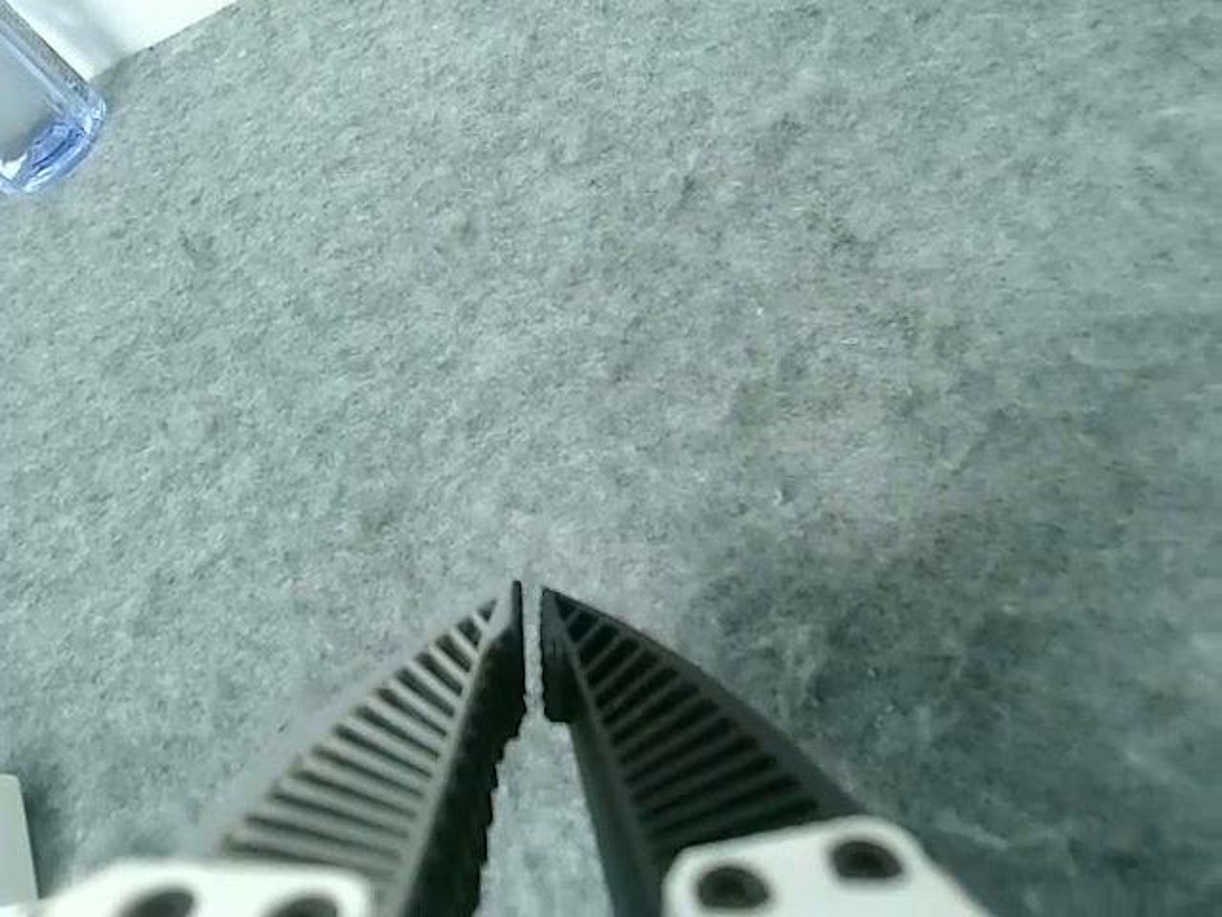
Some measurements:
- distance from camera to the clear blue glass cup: 35.8 cm
